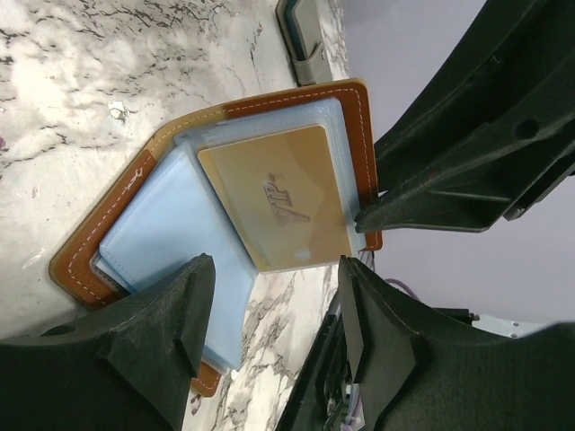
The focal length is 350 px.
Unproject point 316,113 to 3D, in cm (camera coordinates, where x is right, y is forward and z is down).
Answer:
(1.0, 13.4, -4.0)

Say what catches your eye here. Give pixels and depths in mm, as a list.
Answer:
- tan card [278,202]: 166 mm

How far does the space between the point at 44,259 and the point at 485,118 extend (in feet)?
0.653

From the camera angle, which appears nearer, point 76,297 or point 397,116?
point 76,297

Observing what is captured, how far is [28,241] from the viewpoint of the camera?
0.312 feet

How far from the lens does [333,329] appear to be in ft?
1.272

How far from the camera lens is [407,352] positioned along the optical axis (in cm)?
6.5

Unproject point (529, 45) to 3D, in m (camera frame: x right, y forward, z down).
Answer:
(0.106, 0.155, -0.078)

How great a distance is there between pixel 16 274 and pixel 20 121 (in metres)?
0.041

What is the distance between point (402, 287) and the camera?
2.317ft

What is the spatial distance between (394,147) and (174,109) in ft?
0.346

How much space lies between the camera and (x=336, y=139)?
14.3cm

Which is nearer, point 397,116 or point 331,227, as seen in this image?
point 331,227

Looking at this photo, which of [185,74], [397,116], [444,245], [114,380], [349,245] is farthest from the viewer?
[444,245]

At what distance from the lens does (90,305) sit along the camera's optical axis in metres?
0.109

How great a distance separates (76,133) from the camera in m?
0.110

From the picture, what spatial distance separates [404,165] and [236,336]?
12.4 cm

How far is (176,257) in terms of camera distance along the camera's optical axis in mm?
141
